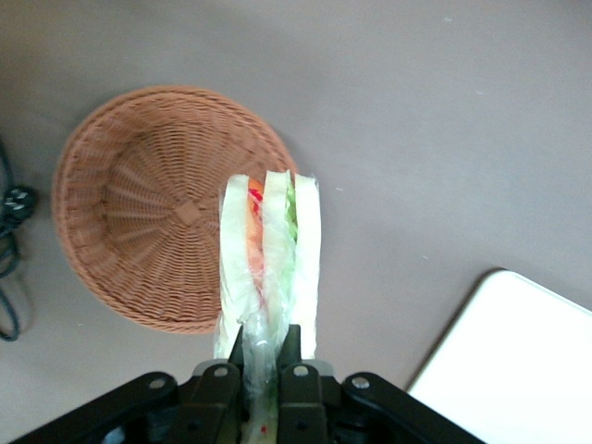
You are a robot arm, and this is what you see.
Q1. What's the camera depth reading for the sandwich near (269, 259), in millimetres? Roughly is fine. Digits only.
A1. 142

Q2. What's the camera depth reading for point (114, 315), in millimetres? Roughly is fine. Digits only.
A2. 502

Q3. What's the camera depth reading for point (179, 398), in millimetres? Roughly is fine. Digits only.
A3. 110

